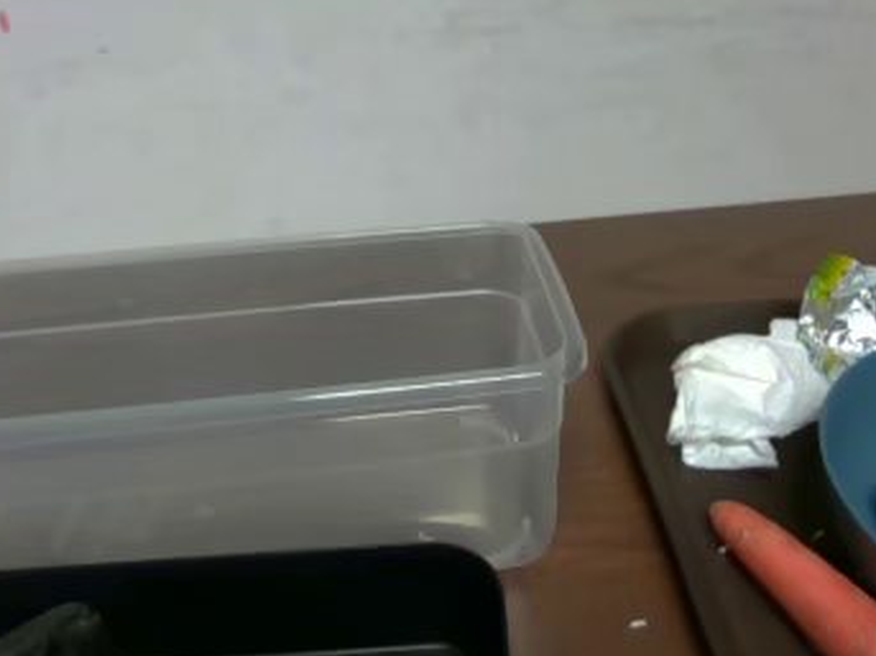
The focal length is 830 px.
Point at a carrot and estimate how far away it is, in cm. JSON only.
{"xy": [844, 621], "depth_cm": 27.1}
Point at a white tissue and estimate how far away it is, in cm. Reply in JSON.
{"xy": [752, 389], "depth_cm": 39.8}
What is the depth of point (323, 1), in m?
0.528
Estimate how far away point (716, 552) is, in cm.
32.9
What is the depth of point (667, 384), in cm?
43.0
